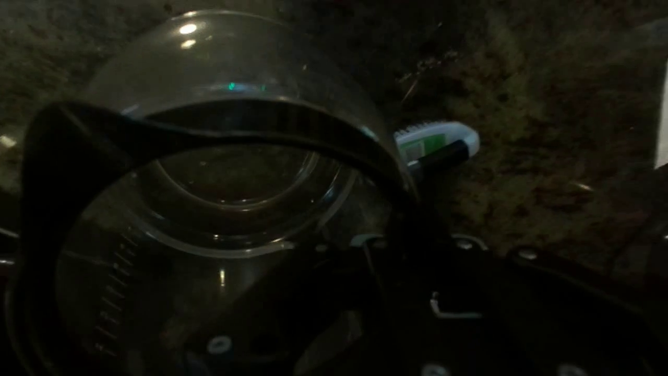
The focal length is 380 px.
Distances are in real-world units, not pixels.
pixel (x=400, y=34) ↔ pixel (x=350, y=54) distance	1.9 inches
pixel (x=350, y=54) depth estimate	12.9 inches
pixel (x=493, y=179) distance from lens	17.3 inches
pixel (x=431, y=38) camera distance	13.7 inches
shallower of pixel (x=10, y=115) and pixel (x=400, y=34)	Pixel (x=10, y=115)
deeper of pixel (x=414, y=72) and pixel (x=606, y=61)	Pixel (x=606, y=61)
